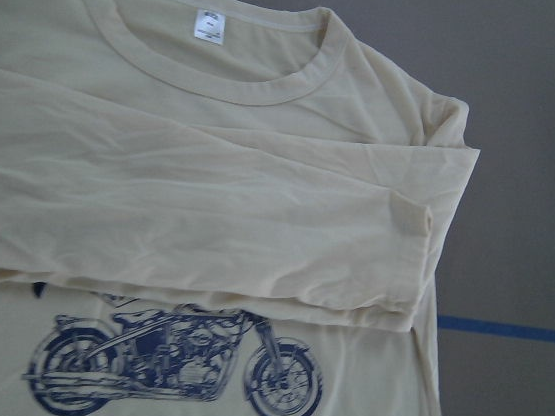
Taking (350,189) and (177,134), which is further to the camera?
(350,189)

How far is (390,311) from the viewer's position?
0.319m

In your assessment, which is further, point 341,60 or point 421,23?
point 421,23

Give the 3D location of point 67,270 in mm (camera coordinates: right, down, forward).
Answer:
(-118, 35, 265)

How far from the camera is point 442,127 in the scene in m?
0.367

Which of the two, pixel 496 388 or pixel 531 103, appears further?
pixel 531 103

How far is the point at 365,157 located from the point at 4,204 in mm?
240

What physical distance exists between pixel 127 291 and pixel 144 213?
0.155 feet

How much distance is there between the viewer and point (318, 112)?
35.4cm

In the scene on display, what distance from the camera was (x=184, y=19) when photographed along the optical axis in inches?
13.32

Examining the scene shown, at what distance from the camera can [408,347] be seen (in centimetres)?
33.3

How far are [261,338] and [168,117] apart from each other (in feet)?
0.527

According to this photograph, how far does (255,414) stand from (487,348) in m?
0.187

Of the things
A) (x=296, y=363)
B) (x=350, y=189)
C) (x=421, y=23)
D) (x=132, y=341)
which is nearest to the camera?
(x=132, y=341)

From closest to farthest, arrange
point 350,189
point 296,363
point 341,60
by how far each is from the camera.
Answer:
point 296,363 → point 350,189 → point 341,60

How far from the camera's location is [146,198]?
28.8 cm

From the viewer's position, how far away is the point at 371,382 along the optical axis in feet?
1.050

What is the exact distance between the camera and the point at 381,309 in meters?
0.321

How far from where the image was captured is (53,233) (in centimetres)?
26.7

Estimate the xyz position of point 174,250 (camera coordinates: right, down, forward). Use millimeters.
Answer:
(-63, 26, 286)

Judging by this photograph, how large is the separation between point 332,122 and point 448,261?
0.461ft

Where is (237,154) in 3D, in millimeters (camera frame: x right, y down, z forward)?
(-27, -37, 322)
